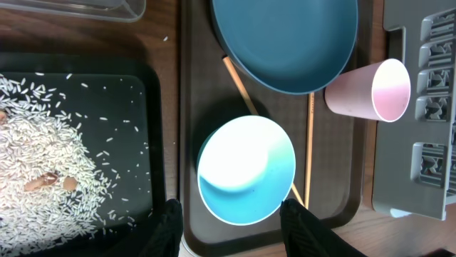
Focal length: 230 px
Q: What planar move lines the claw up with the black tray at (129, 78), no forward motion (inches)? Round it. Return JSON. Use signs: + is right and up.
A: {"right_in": -4, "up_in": 1}
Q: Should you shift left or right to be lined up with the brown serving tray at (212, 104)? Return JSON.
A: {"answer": "left"}
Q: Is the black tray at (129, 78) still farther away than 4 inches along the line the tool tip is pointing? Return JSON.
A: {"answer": true}
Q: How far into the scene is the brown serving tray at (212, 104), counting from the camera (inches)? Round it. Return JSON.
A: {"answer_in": 11}
